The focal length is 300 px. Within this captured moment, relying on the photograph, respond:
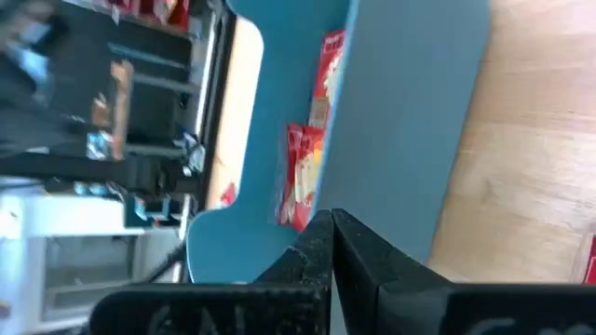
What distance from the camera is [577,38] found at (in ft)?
0.469

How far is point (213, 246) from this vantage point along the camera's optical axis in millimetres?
263

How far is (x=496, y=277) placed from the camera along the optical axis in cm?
16.4

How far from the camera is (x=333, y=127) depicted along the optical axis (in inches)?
5.11

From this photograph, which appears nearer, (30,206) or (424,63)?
(424,63)

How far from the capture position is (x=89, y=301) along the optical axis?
4.710 m

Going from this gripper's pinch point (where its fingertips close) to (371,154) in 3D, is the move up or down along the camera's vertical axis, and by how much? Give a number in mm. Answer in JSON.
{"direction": "up", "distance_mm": 26}

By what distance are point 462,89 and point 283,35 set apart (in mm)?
144

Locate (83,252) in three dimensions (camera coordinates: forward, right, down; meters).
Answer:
(4.563, -3.293, 1.271)

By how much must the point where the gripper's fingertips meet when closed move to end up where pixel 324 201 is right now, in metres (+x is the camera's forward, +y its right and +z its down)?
(0.026, 0.001, -0.004)

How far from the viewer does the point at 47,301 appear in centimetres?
441.6

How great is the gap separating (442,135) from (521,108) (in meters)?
0.041

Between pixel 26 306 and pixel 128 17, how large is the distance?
426.7 cm

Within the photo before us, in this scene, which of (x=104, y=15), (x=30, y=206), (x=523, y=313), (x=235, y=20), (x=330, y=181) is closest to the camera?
(x=523, y=313)

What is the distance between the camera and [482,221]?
6.80 inches

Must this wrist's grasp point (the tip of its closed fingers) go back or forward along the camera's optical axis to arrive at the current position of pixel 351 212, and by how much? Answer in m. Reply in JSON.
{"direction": "forward", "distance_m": 0.037}

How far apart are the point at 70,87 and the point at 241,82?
4094mm

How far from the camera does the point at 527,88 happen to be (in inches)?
6.24

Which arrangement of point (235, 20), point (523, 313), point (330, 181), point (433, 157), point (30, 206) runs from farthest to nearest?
point (30, 206), point (235, 20), point (433, 157), point (330, 181), point (523, 313)

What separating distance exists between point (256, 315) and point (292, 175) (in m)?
0.252

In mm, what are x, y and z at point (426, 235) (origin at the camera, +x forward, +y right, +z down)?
(186, 79, 41)

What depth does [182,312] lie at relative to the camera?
0.036 metres

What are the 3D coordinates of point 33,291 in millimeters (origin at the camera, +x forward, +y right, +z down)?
(4287, -3798, 1753)

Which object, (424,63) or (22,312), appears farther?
(22,312)

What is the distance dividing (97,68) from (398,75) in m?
4.483

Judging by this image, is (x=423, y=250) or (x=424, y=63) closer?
(x=424, y=63)

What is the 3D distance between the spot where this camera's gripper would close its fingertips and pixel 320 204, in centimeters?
2.5
